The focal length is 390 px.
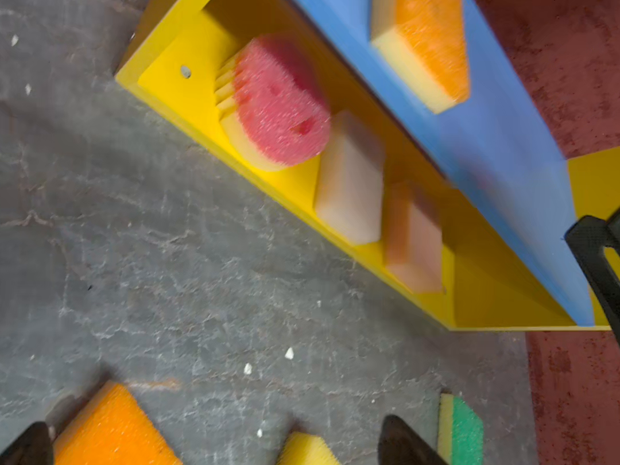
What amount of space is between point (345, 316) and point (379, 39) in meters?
0.257

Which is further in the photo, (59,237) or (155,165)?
(155,165)

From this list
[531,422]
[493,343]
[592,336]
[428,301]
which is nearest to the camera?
[428,301]

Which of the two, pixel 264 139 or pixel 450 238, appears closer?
pixel 264 139

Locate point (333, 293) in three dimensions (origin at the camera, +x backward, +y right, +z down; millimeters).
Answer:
(-397, 18, 55)

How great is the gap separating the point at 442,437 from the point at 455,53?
404mm

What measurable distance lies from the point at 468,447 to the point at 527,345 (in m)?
0.376

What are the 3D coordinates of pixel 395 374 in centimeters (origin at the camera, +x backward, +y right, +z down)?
(-45.7, 8.5, 14.2)

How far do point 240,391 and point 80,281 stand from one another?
141 millimetres

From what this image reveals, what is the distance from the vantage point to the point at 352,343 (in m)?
0.405

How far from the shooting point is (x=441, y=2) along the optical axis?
248 millimetres

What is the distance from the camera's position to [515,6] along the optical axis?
615mm

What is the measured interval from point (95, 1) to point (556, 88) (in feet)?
2.420

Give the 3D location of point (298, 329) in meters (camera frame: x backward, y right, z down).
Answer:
(-0.347, -0.013, 0.079)

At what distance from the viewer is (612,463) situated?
746mm

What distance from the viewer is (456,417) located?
506 millimetres

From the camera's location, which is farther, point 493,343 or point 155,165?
point 493,343

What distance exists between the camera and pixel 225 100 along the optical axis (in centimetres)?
29.1

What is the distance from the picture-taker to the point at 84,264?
0.208 meters

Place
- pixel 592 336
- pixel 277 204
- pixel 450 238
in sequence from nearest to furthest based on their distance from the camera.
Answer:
pixel 277 204 < pixel 450 238 < pixel 592 336

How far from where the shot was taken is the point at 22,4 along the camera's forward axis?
0.659 ft

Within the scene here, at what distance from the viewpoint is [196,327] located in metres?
0.264

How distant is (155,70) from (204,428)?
9.29 inches
